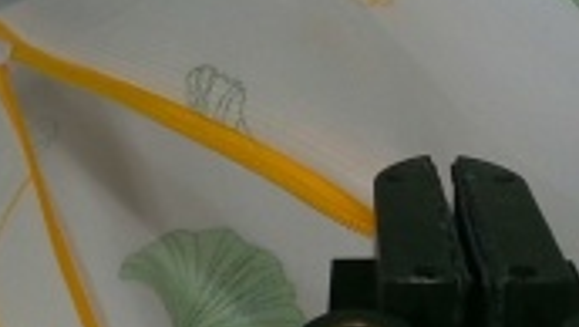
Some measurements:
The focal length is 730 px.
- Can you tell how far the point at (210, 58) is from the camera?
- roughly 234 mm
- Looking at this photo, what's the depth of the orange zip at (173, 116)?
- roughly 220 mm
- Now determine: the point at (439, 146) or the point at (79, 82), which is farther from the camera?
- the point at (79, 82)
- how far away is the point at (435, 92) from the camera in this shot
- roughly 203 mm
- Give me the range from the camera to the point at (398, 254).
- roughly 82 mm
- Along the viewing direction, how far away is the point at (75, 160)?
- roughly 219 mm
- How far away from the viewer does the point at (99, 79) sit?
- roughly 239 mm
